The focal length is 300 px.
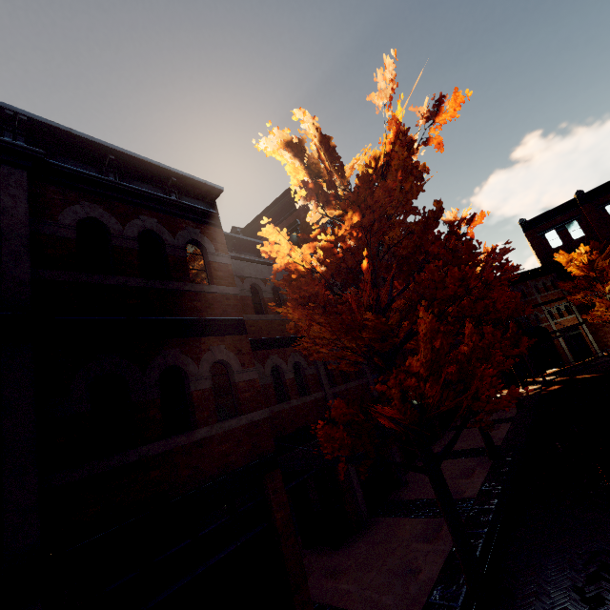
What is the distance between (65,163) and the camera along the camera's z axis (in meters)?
5.41

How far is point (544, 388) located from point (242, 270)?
80.5ft

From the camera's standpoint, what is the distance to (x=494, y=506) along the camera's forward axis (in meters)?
8.40

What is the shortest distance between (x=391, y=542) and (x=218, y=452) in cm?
604

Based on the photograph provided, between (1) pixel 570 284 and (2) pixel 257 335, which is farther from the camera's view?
(1) pixel 570 284

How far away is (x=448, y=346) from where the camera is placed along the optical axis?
598 cm

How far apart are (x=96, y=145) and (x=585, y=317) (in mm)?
37279

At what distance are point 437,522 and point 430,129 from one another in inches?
395

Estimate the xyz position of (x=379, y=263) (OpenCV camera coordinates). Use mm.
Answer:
(1526, -846, 6223)

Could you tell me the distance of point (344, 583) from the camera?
7.06 m

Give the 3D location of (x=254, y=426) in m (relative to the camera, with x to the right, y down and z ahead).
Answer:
(-1.00, 2.44, 6.12)

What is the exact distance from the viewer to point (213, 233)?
7410mm

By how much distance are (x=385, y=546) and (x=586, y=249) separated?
31.0 meters

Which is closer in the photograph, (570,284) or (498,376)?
(498,376)

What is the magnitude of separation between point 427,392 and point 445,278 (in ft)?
7.50

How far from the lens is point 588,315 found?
27.9 m

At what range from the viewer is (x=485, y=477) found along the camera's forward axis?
34.1 feet

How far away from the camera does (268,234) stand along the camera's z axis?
599 centimetres

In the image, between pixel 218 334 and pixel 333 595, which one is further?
pixel 333 595

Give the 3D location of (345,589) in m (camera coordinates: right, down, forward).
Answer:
(0.91, 6.39, 6.86)

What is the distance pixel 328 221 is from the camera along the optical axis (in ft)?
56.9

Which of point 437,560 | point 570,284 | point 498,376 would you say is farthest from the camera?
point 570,284

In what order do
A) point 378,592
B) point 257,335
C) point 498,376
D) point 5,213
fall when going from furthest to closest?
1. point 498,376
2. point 257,335
3. point 378,592
4. point 5,213
